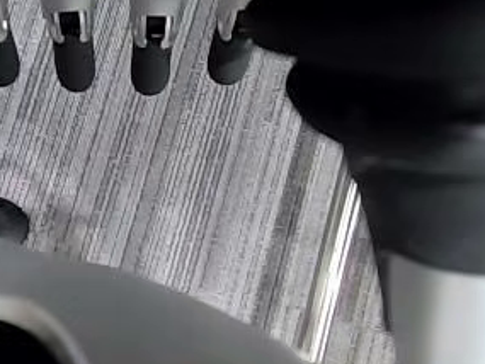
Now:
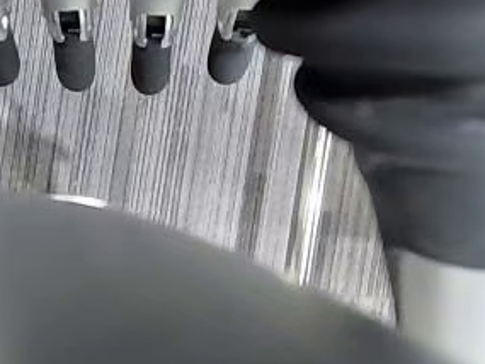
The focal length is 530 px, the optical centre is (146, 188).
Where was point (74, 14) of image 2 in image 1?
on the gripper
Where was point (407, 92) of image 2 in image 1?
on the gripper
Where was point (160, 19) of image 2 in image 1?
on the gripper
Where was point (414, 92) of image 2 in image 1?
on the gripper
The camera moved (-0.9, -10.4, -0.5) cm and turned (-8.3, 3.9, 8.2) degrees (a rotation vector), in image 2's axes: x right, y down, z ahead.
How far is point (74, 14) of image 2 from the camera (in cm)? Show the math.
In image 1: it moves with the camera, so can't triangulate
Depth by eye ≈ 18.1 cm
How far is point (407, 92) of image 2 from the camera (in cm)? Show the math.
In image 1: it moves with the camera, so can't triangulate
Depth by eye ≈ 5.2 cm
